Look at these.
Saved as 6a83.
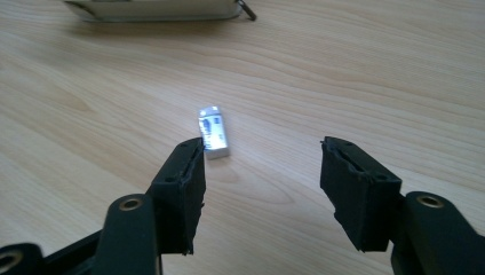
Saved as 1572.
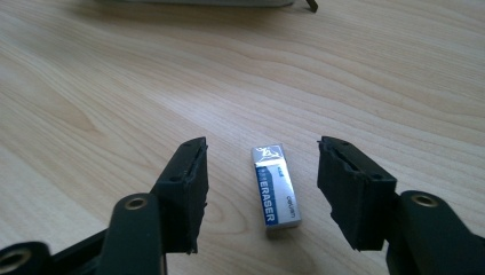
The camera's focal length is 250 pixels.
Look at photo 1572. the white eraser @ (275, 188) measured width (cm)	1.7
